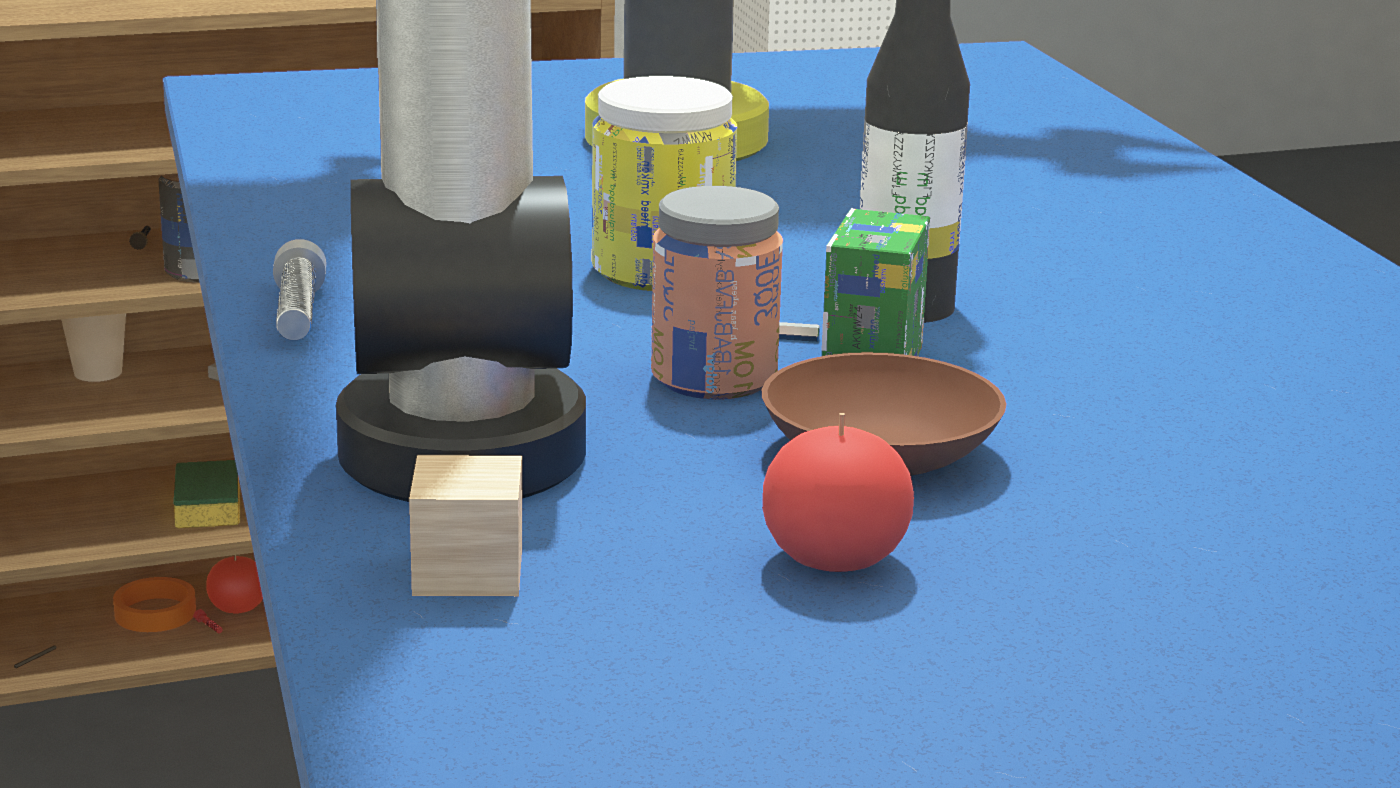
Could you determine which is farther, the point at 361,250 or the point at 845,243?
the point at 845,243

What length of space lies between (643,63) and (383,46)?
22.97 inches

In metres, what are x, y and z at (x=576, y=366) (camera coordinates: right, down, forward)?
(-0.069, -0.015, 1.274)

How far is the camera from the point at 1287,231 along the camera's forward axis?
1.533 meters

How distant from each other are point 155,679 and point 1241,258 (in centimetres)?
147.1

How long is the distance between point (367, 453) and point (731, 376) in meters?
0.218

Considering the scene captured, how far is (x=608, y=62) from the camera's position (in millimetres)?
1919

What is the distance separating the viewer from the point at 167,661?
254.7cm

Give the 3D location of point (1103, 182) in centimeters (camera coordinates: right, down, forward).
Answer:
(28.7, -15.0, 162.8)

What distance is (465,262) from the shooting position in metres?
1.071

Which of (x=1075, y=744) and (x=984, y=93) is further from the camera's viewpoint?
(x=984, y=93)

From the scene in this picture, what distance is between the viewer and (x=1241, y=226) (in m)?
1.541

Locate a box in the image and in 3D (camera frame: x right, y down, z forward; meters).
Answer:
(876, 284), at (0.095, -0.059, 1.233)

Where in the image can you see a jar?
[652,162]

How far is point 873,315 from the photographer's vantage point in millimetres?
1239

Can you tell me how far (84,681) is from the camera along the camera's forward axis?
2501 millimetres

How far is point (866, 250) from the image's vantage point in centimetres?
122.7

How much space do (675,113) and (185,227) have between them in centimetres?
115.9
